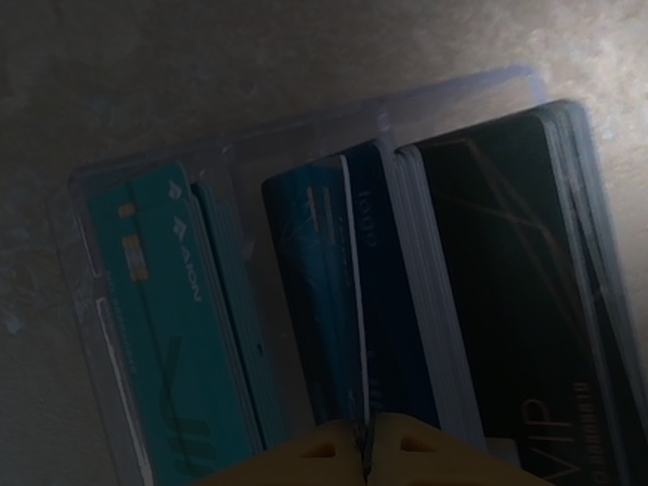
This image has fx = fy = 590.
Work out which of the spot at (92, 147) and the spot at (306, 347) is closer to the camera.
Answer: The spot at (306, 347).
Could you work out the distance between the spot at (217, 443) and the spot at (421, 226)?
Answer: 6.7 cm.
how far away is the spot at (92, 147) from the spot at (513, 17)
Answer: 13.7 cm.
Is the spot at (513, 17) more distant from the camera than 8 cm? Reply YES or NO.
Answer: YES.
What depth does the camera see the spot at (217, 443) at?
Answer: 13.3 cm.
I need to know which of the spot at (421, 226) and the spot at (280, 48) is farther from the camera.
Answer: The spot at (280, 48).
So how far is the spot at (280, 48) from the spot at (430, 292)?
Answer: 9.8 cm.
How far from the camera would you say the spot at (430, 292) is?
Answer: 11.5 cm.
